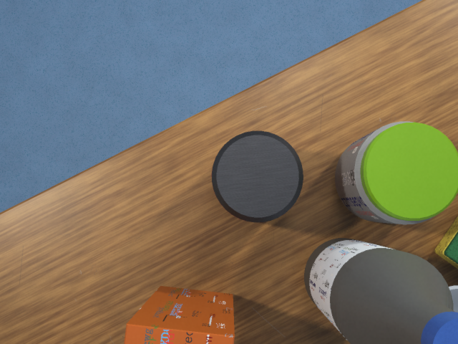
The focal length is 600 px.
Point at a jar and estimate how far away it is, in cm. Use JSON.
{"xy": [398, 174], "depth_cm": 47.1}
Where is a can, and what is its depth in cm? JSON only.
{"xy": [257, 176], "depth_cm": 47.8}
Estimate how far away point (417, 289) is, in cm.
35.3
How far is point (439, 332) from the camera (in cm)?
28.2
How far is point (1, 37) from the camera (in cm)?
145.6
